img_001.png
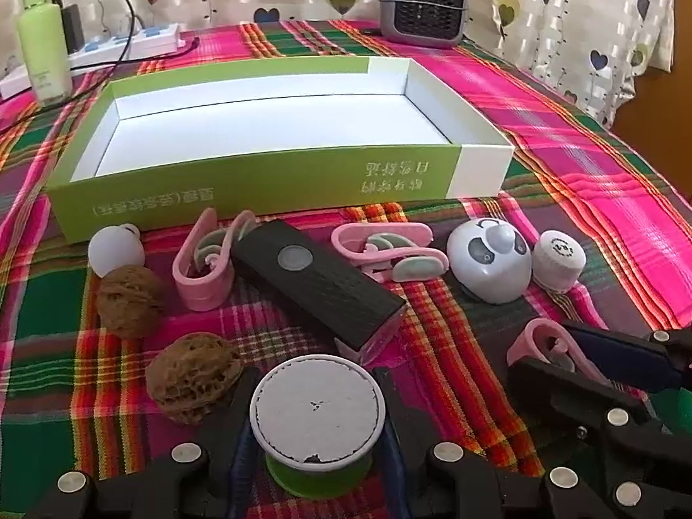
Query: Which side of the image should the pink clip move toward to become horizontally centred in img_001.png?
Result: right
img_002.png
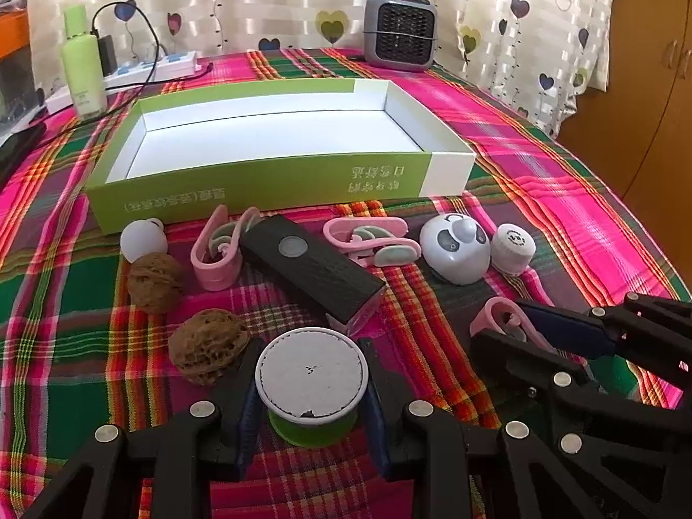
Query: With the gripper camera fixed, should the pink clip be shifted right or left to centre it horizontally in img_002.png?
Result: right
